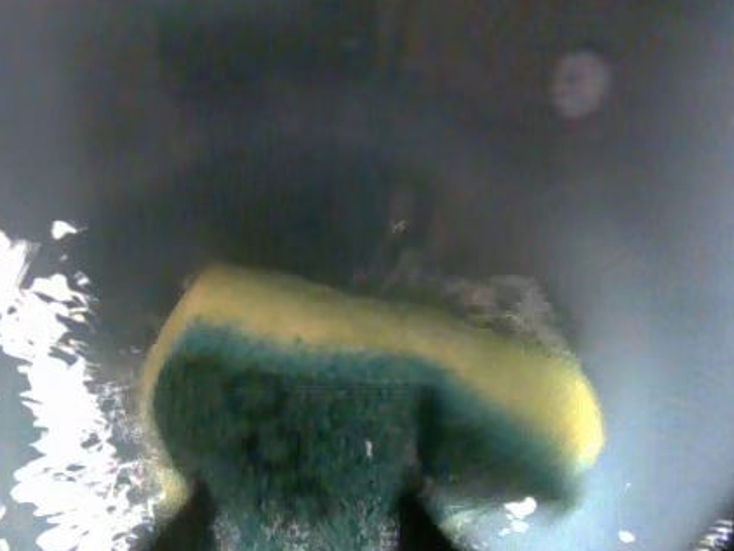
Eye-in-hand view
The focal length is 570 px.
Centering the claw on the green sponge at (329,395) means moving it 0.4 centimeters right and 2.7 centimeters up.
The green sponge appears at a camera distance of 7.8 centimeters.
